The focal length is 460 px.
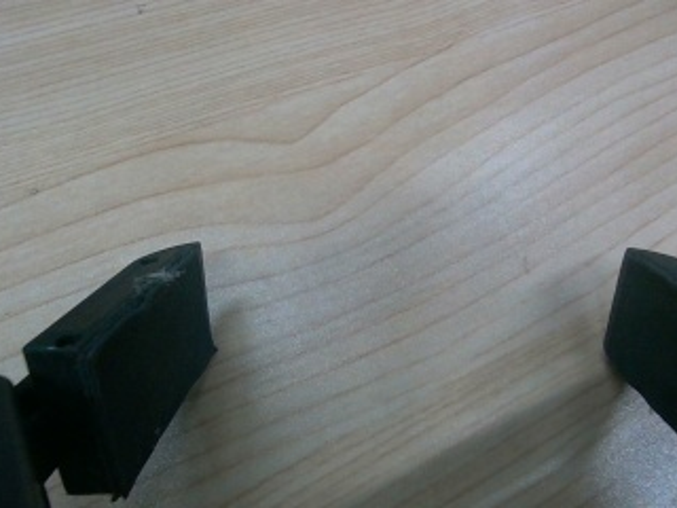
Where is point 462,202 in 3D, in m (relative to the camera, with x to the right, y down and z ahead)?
(0.032, -0.013, 0.115)

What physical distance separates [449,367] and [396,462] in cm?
2.2

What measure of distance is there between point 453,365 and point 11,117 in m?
0.137

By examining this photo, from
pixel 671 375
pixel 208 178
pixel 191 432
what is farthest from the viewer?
pixel 208 178

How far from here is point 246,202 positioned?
118mm

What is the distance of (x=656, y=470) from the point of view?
8.6 cm

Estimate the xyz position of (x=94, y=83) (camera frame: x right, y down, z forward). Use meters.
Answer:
(-0.072, -0.050, 0.139)

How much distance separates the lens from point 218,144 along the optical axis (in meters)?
0.127

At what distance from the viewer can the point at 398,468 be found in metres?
0.090

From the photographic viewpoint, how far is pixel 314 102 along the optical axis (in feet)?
0.432

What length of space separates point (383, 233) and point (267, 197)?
0.103 feet

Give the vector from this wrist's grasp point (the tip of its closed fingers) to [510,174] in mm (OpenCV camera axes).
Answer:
(29, -28, 5)

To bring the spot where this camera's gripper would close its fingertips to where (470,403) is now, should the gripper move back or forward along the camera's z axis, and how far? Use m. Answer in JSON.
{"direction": "back", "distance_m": 0.019}

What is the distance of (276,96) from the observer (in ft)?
0.438

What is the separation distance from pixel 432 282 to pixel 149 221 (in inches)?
2.82

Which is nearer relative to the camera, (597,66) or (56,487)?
(56,487)

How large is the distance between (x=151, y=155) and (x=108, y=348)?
77 mm

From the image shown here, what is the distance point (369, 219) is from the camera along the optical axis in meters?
0.114

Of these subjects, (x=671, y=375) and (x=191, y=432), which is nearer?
(x=671, y=375)

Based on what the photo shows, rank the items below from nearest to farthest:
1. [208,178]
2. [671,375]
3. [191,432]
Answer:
[671,375] < [191,432] < [208,178]

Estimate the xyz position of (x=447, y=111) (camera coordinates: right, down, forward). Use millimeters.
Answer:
(31, -40, 128)

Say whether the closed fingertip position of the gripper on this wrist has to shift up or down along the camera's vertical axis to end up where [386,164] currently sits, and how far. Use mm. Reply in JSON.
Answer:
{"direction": "up", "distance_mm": 31}

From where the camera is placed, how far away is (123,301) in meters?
0.070

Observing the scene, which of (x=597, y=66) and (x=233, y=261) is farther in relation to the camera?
(x=597, y=66)

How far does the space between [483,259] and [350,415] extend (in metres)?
0.047

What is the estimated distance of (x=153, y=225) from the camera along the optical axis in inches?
4.60

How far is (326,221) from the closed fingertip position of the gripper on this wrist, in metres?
0.025
